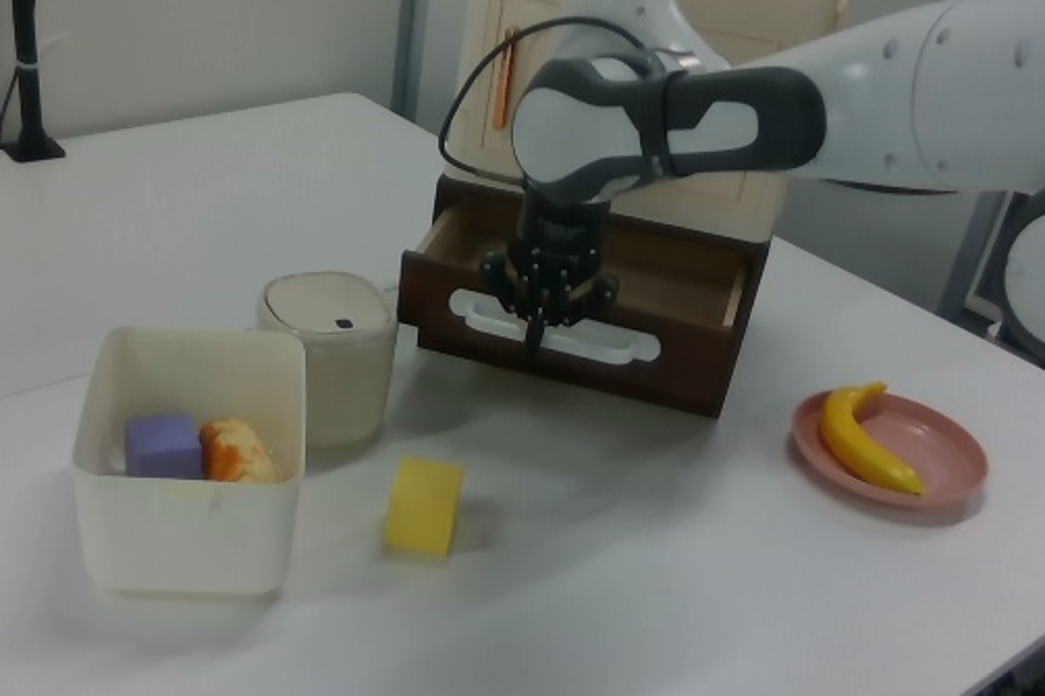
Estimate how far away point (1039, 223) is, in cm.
60.4
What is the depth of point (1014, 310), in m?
0.63
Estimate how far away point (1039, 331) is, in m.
0.61
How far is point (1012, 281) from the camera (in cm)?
62.2
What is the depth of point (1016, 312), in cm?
62.6
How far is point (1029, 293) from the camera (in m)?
0.61
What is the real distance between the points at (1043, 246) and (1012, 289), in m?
0.03
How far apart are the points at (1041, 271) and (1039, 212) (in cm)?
3.1
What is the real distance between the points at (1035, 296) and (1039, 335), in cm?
2.2
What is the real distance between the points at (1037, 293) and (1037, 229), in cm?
3.1
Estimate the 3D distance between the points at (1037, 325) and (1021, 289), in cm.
1.9
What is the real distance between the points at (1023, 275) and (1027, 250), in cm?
1.2
